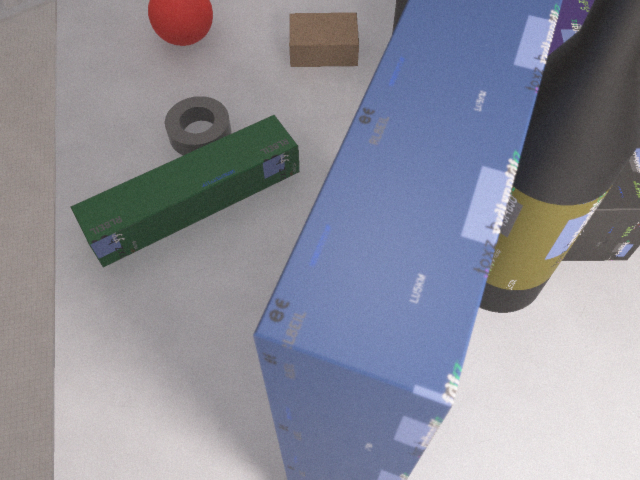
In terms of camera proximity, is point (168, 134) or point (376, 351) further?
point (168, 134)

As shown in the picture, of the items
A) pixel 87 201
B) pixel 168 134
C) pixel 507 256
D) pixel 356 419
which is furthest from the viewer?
pixel 168 134

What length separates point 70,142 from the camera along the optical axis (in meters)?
0.58

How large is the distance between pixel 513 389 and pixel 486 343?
3.9 cm

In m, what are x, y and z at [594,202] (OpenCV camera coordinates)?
(0.162, -0.022, 0.373)

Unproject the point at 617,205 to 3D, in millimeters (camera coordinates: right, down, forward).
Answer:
(215, -25, 455)

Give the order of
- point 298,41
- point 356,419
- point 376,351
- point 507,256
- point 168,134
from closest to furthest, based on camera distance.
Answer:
1. point 376,351
2. point 356,419
3. point 507,256
4. point 168,134
5. point 298,41

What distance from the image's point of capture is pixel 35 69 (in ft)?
5.60

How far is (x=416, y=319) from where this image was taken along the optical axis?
0.551ft

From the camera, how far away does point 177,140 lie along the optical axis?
22.10 inches

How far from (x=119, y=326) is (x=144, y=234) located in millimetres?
76

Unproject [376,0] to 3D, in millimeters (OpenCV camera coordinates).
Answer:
(62, -261, 688)

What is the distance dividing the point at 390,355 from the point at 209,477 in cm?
31.5

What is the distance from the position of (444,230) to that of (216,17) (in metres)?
0.56

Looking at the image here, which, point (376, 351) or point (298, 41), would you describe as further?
point (298, 41)

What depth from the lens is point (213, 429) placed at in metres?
0.45

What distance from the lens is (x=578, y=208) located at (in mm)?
371

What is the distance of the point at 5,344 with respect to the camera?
4.257 feet

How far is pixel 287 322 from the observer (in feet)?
0.55

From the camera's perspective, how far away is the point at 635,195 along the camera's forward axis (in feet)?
1.51

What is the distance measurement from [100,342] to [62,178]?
0.17m

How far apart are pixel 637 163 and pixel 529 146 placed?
18.2 cm

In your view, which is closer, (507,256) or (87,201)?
(507,256)
